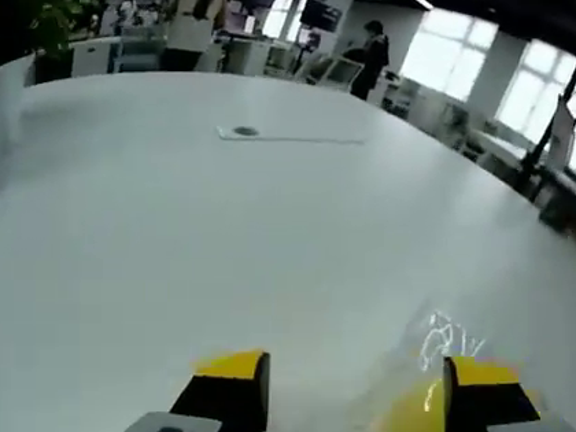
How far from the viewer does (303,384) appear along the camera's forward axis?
147mm

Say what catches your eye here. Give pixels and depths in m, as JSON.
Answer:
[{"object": "bag", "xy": [384, 410], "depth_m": 0.137}]

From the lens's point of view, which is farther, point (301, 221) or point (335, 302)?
point (301, 221)

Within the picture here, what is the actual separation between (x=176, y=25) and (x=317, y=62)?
4.628 ft

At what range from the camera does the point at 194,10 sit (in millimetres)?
1971

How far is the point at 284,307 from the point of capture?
193 millimetres

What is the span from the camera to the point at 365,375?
157 millimetres

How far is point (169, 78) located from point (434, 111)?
4.19 m

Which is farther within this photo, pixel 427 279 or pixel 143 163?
pixel 143 163

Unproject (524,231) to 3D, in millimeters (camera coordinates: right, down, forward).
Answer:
(431, 28, 404)

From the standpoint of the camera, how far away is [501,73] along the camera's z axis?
294.9cm

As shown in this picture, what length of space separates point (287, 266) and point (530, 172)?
35.34 inches

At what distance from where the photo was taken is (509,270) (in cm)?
28.4

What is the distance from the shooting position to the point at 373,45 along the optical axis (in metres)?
2.76

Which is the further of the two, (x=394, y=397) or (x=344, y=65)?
(x=344, y=65)

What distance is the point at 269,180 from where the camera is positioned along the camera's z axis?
33.3 centimetres

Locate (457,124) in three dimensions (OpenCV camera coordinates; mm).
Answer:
(2411, -1384, 3559)

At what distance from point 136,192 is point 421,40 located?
523.2 cm
